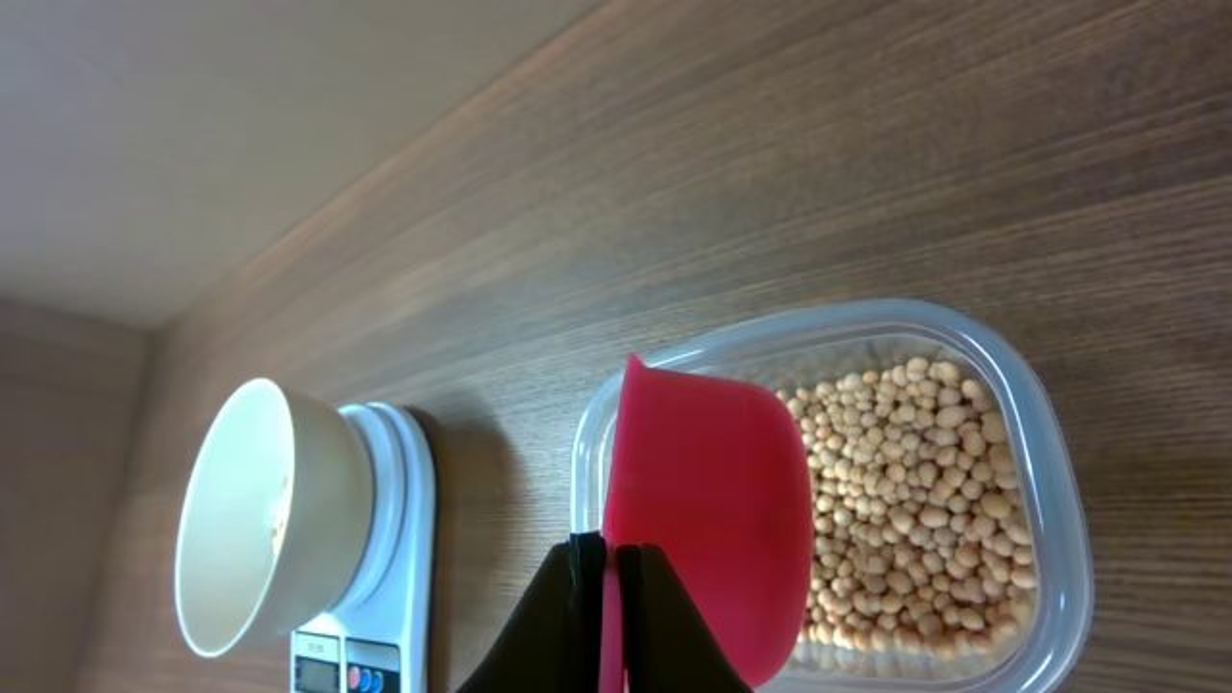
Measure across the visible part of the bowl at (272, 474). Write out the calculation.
Actual span: about 14.2 cm
Opposite edges: (232, 647), (314, 401)
Span in the image = sqrt((314 - 232)^2 + (647 - 401)^2) = 259 px
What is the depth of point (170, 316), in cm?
95.5
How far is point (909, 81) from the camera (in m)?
0.275
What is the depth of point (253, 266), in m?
0.772
